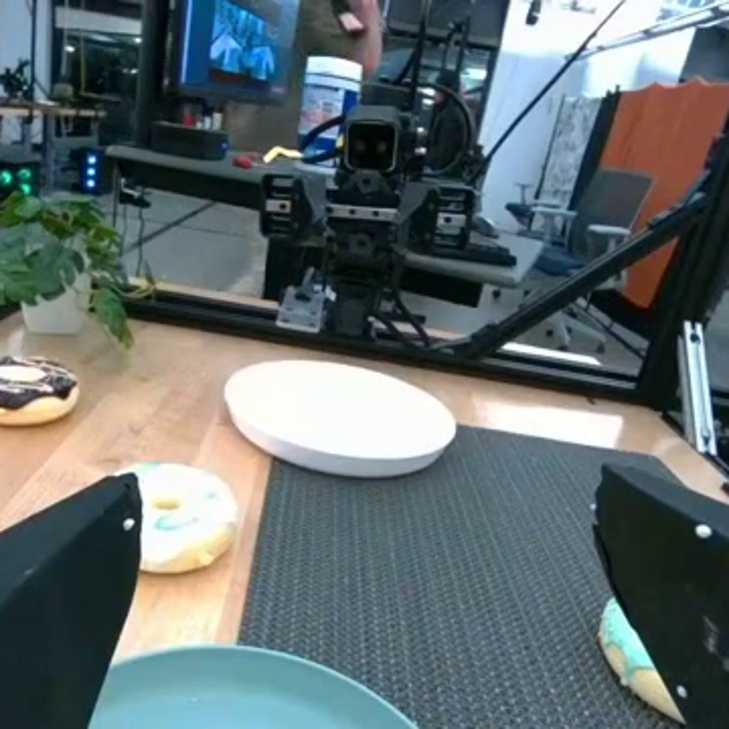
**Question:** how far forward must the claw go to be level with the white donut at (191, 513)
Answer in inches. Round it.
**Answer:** 9 in ahead.

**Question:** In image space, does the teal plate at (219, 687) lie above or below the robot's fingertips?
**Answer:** In the image, the teal plate at (219, 687) is below the robot's fingertips.

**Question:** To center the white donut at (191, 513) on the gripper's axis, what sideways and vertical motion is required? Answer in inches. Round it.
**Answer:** You'd move 3 in left and 6 in down.

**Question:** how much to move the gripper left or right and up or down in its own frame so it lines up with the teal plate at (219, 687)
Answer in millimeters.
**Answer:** Move the gripper 46 mm left and 168 mm down.

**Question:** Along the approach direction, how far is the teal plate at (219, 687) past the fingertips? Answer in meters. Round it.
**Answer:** 0.12 m forward.

